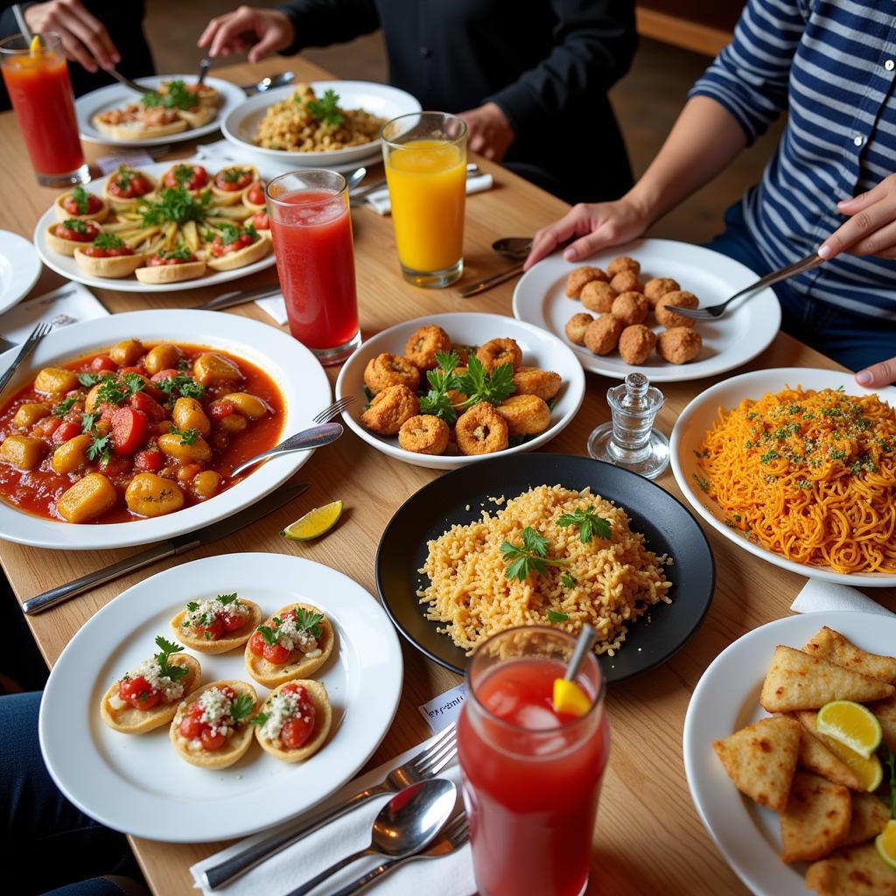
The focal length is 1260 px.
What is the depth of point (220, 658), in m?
0.84
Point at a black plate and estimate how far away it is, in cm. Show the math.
Pixel: (516, 480)
Opposite edges: (381, 536), (712, 566)
Apparent size = √((712 - 381)² + (566 - 536)²) = 332 px
True size ≈ 23.9 cm
Depth = focal length · true size / apparent size = 1260 · 23.9 / 332 = 90.7 cm
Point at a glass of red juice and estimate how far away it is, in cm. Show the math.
Pixel: (316, 260)
Opposite edges: (302, 172), (332, 362)
Apparent size = √((332 - 302)² + (362 - 172)²) = 192 px
True size ≈ 16.5 cm
Depth = focal length · true size / apparent size = 1260 · 16.5 / 192 = 108.3 cm
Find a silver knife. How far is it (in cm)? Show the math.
Pixel: (164, 549)
Opposite edges: (22, 608), (306, 487)
Apparent size = √((306 - 22)² + (608 - 487)²) = 309 px
True size ≈ 22.8 cm
Depth = focal length · true size / apparent size = 1260 · 22.8 / 309 = 93.0 cm
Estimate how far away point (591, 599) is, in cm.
84.9
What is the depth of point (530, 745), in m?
0.66
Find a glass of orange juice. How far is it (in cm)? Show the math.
Pixel: (426, 194)
Opposite edges: (423, 112), (432, 288)
Apparent size = √((432 - 423)² + (288 - 112)²) = 176 px
True size ≈ 16.4 cm
Depth = focal length · true size / apparent size = 1260 · 16.4 / 176 = 117.4 cm
